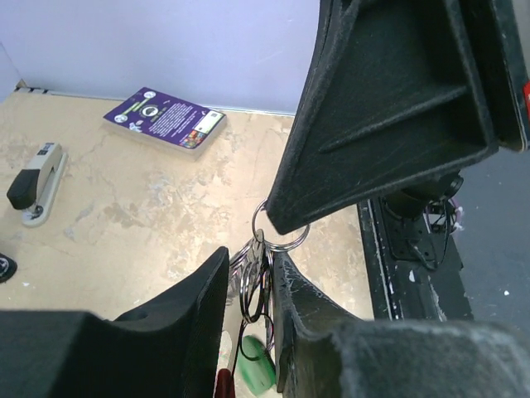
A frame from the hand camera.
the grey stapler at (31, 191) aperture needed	6 centimetres
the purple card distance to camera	63 centimetres
